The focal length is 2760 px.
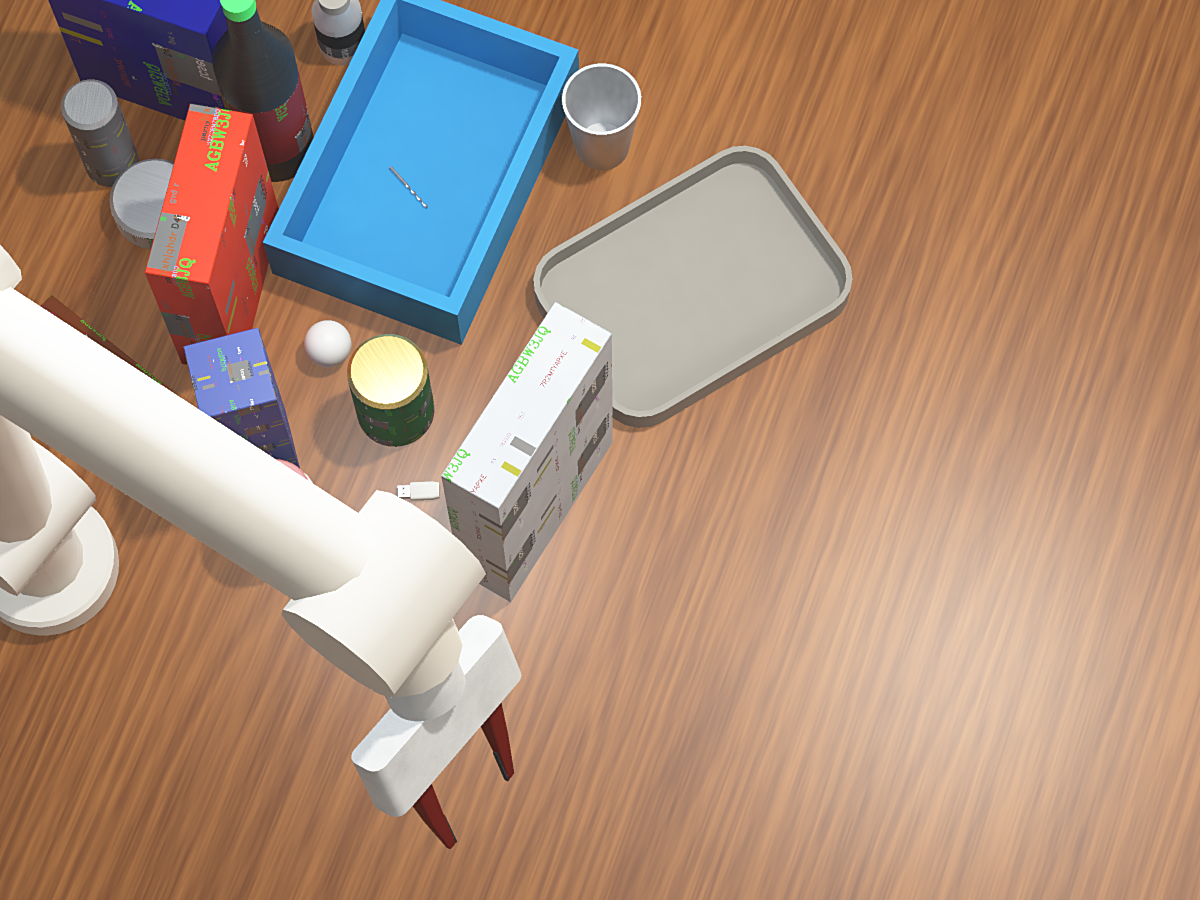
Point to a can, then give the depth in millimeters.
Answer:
(391, 390), 2525 millimeters

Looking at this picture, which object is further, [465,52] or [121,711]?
[465,52]

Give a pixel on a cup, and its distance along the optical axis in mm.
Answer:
(601, 113), 2717 mm

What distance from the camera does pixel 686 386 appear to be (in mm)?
2639

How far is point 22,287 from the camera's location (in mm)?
2681

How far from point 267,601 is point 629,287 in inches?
18.19

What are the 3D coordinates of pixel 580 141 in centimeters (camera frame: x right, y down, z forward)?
(-1.9, -29.7, 265.9)

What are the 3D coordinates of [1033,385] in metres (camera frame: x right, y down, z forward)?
(0.414, -0.062, 2.640)

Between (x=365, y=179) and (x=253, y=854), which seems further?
(x=365, y=179)

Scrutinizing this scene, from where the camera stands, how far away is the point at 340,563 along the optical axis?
1.92m

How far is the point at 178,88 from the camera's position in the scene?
267.0cm

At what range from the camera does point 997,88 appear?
108.12 inches

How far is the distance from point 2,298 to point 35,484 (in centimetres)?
46.8

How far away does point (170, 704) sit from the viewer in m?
2.54

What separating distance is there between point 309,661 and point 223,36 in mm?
579

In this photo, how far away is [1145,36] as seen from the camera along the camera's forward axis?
2.77 metres

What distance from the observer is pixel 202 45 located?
8.383 feet

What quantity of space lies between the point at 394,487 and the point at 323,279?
0.21 meters

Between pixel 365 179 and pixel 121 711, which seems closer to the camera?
pixel 121 711
